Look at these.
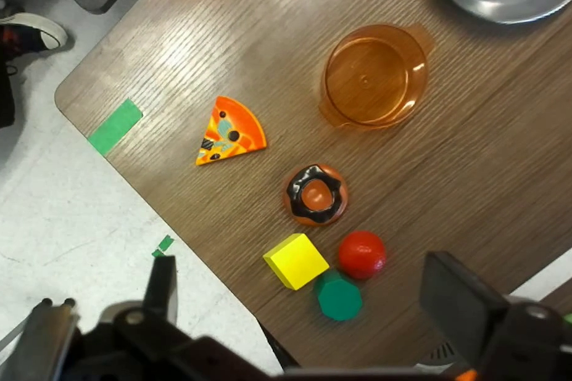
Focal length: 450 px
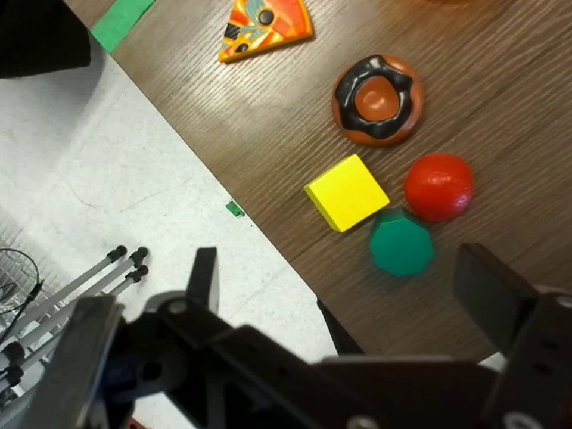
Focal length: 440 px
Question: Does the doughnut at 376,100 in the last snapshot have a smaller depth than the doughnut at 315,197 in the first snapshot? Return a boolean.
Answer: true

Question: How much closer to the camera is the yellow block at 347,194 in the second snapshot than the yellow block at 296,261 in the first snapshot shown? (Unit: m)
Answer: 0.13 m

